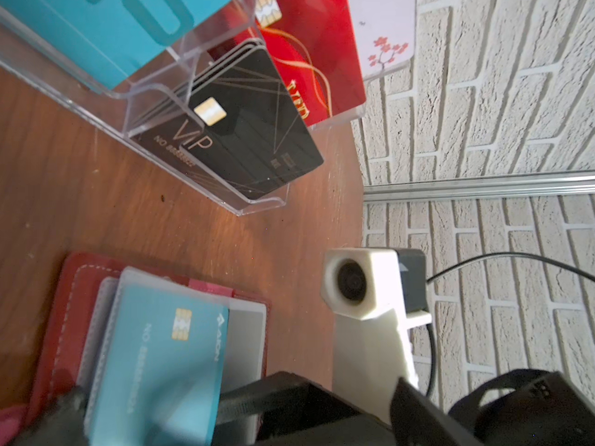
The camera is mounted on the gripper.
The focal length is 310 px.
- Let me know the depth of pixel (156, 372).
- Estimated at 4.2 inches.
- Which has the larger distance to the camera, pixel (579, 93) or pixel (510, 175)?
- It would be pixel (510, 175).
- Can you tell me whether pixel (232, 415) or pixel (374, 218) is closer to the camera?
- The closer one is pixel (232, 415).
- How far into the scene is pixel (215, 140), counting from the camera?
- About 5.0 inches from the camera.
- what is distance of pixel (452, 143) to the camera
- Depth: 27.8 inches.
